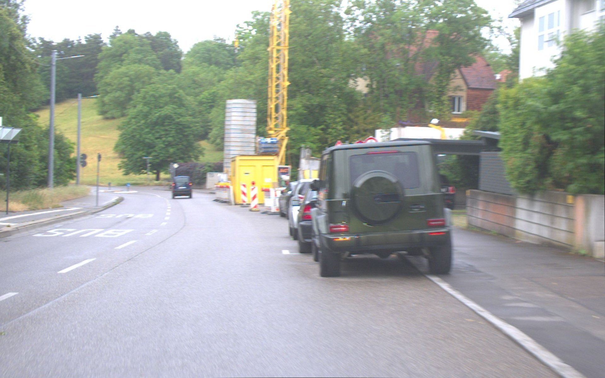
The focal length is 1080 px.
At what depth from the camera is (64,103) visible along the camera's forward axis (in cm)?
6367

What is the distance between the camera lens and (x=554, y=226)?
68.8ft

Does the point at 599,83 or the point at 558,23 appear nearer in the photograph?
the point at 599,83

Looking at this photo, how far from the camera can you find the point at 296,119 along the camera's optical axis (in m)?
77.1

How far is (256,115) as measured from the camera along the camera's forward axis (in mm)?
71117

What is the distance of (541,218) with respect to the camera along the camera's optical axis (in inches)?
869

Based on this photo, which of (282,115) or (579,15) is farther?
(282,115)

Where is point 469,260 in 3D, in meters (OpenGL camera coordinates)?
(2.84, -1.26, -18.13)

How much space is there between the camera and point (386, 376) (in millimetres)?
8247

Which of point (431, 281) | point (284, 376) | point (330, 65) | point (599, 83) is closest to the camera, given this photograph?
point (284, 376)

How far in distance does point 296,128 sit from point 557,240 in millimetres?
52867

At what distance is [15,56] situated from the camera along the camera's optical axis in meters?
62.3

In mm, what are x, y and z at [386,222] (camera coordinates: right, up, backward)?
(1219, -527, -15333)

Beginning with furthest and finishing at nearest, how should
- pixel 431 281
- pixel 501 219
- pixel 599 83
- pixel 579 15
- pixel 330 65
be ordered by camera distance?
pixel 330 65 > pixel 579 15 > pixel 501 219 > pixel 599 83 > pixel 431 281

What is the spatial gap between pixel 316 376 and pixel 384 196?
7.02 m

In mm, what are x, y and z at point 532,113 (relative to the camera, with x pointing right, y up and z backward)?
(4656, 1437, -21722)

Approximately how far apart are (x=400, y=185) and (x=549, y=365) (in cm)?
679

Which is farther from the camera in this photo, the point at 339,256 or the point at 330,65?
the point at 330,65

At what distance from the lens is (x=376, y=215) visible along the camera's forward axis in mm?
15076

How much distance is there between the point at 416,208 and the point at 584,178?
5.27 meters

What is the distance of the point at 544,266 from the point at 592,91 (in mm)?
2977

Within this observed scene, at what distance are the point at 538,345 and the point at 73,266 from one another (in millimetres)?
10623

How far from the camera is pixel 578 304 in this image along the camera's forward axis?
12.3 m
